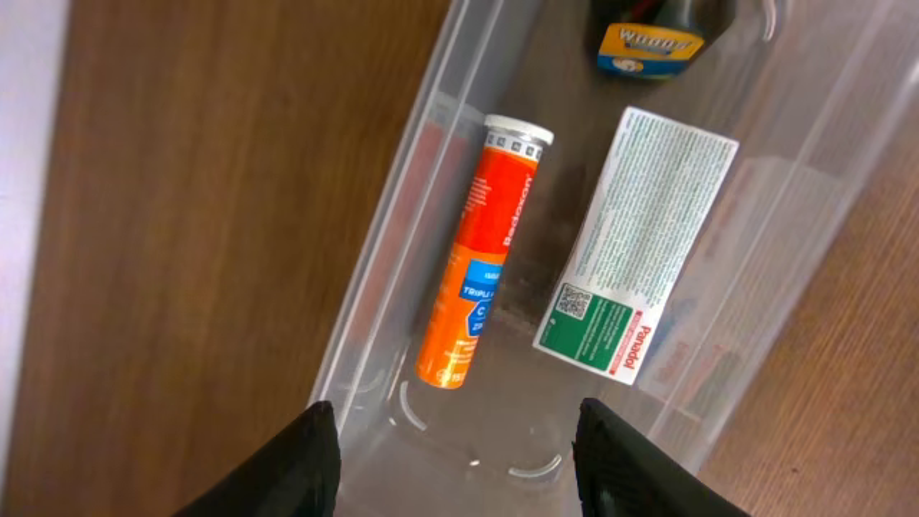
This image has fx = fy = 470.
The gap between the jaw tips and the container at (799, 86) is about 23.2 centimetres.
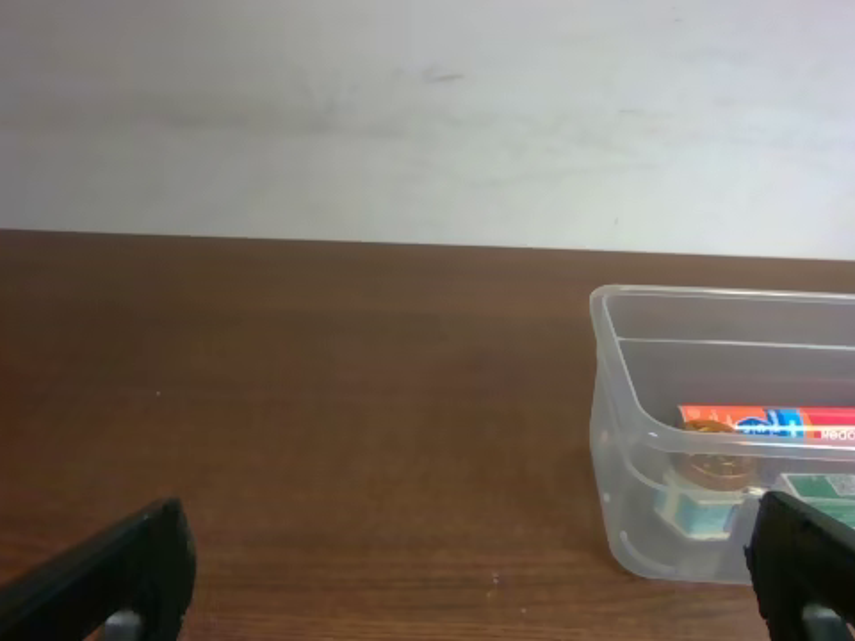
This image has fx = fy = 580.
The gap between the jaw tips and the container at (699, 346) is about 28.9 centimetres.
